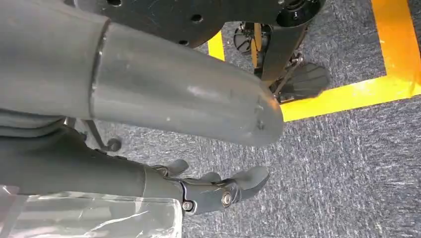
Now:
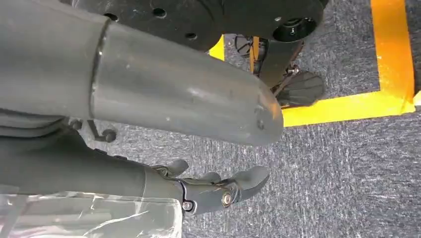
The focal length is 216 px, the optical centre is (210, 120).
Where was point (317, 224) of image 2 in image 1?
[334, 217]
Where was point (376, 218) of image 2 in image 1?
[395, 206]
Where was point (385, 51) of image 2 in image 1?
[387, 35]
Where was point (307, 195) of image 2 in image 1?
[321, 188]
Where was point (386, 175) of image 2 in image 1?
[402, 160]
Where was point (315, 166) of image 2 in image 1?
[326, 158]
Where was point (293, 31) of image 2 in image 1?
[296, 16]
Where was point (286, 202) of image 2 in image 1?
[299, 196]
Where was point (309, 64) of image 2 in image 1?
[311, 55]
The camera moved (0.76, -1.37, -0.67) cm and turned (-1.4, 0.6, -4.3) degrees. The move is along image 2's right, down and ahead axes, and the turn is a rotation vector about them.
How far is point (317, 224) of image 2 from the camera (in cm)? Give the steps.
In image 1: (334, 217)
Lens distortion: small
Corrected for the turn = (334, 217) rotated by (1.4, -0.6, 4.3) degrees = (322, 219)
Disparity in x = 322 − 317 = 5 px, too small to triangulate
Depth by eye ≈ 46.1 cm
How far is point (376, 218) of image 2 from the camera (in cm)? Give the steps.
In image 1: (395, 206)
Lens distortion: small
Corrected for the turn = (395, 206) rotated by (1.4, -0.6, 4.3) degrees = (383, 212)
Disparity in x = 383 − 376 = 7 px, too small to triangulate
Depth by eye ≈ 41.4 cm
